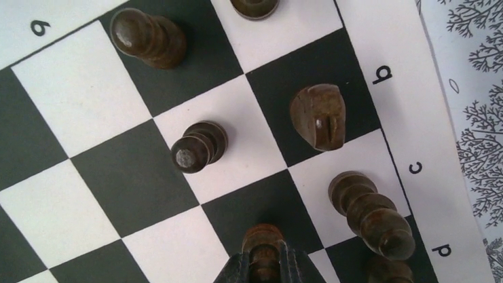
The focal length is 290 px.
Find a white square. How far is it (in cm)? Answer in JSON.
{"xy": [51, 207], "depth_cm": 11.6}
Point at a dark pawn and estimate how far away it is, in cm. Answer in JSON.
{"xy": [147, 36], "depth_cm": 7.6}
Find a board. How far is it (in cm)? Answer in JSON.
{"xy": [109, 232], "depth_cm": 11.8}
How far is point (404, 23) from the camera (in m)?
0.096
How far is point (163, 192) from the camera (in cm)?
11.3
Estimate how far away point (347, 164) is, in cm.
10.8
